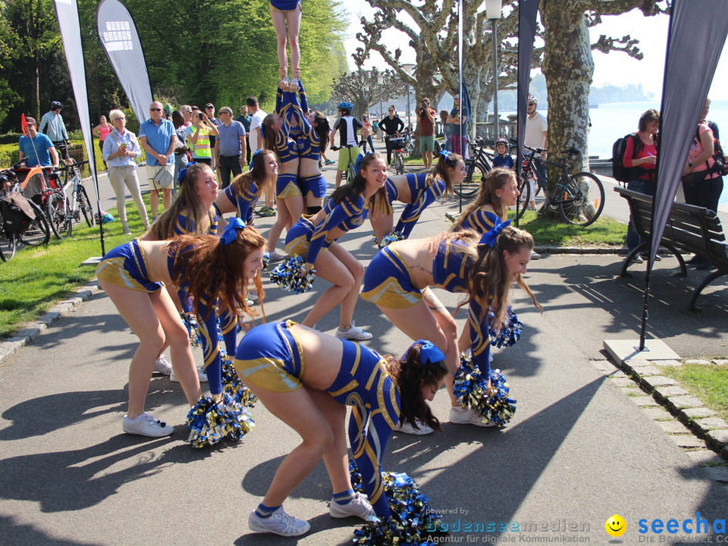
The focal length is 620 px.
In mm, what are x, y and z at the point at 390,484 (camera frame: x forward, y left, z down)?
(3155, -138, 1077)

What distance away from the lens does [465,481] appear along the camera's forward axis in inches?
145

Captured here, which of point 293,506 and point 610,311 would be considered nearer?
point 293,506

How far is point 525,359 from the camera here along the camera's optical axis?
5.49 m

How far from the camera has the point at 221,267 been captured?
3540 millimetres

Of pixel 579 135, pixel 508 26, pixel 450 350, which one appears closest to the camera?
pixel 450 350

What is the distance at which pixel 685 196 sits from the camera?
8.30m

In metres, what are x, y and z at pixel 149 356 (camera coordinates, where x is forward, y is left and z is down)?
(4.21, 1.46, 0.57)

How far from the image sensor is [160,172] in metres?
11.3

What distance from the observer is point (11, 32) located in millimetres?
31409

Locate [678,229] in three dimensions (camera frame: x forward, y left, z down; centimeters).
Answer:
(708, -362, -50)

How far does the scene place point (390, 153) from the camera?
67.6 ft

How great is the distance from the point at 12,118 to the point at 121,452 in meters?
43.5

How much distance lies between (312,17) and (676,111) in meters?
36.9

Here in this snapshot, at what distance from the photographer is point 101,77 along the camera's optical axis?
41878 mm

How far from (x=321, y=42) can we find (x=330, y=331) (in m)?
40.6

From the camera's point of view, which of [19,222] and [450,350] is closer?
[450,350]

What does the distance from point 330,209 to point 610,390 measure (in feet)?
8.86

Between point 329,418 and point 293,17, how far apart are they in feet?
16.9

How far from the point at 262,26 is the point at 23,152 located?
1026 inches

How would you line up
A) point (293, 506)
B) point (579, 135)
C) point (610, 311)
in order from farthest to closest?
point (579, 135)
point (610, 311)
point (293, 506)

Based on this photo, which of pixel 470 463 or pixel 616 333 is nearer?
pixel 470 463

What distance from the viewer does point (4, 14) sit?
112ft
